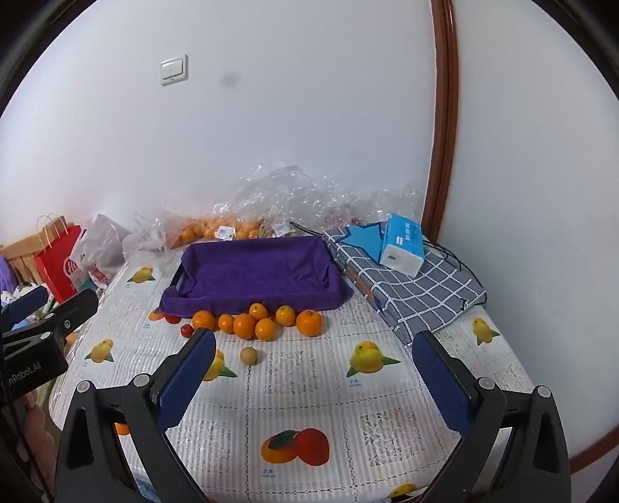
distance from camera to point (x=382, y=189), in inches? approximately 27.7 inches
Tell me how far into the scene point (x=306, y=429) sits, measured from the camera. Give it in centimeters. approximately 24.8 centimeters
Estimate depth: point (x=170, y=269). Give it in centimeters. approximately 51.5 centimeters
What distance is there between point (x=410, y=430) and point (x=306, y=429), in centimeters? approximately 13.6 centimeters
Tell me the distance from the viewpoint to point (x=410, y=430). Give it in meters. approximately 0.236 meters
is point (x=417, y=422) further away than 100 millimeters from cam yep
